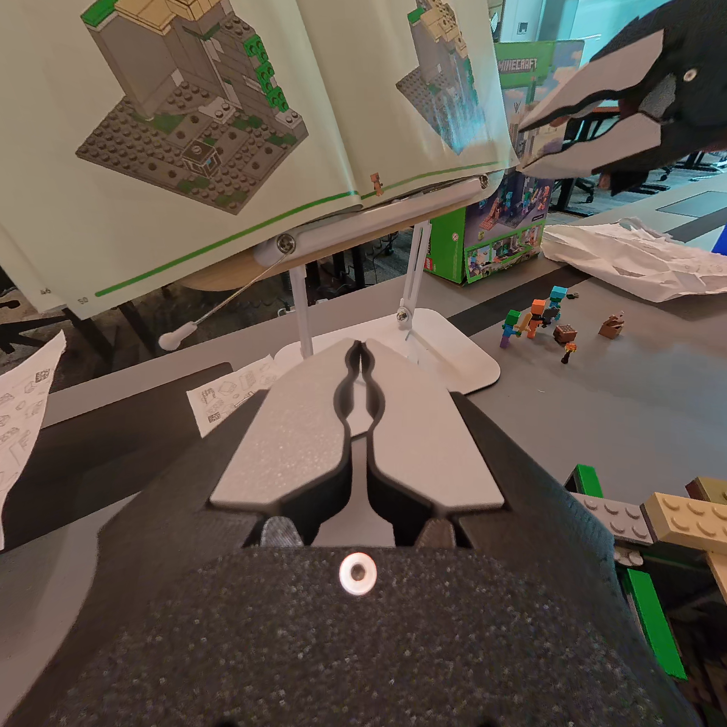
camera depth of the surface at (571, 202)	2989 mm
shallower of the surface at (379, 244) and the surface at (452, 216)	the surface at (452, 216)
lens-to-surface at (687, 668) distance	153 mm
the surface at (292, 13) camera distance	169 mm
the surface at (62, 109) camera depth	133 mm
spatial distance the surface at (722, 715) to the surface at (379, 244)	2628 mm
